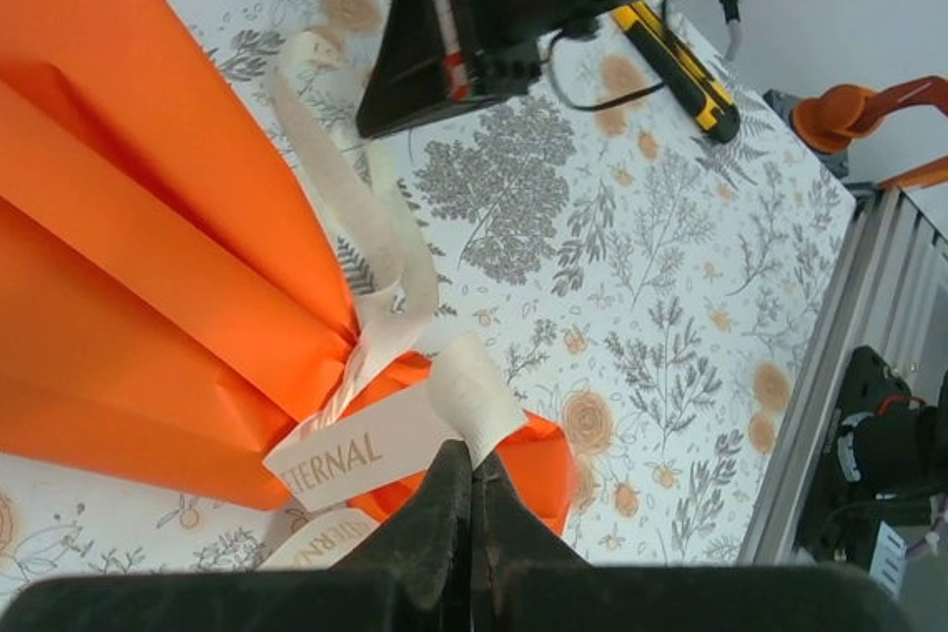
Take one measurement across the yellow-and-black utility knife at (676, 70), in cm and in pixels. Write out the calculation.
Actual size ≈ 3.4 cm
Opposite edges: (664, 81), (695, 56)
Size in the image = √((695 - 664)² + (81 - 56)²) = 40 px
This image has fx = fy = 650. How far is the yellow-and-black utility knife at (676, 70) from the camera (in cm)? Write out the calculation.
Distance = focal length × actual size / size in the image = 650 × 3.4 / 40 = 55.2 cm
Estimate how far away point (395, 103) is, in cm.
35.1
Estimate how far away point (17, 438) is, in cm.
24.2
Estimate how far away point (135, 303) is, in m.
0.23
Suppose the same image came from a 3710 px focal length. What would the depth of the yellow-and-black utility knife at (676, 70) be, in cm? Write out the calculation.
Distance = focal length × actual size / size in the image = 3710 × 3.4 / 40 = 315.4 cm
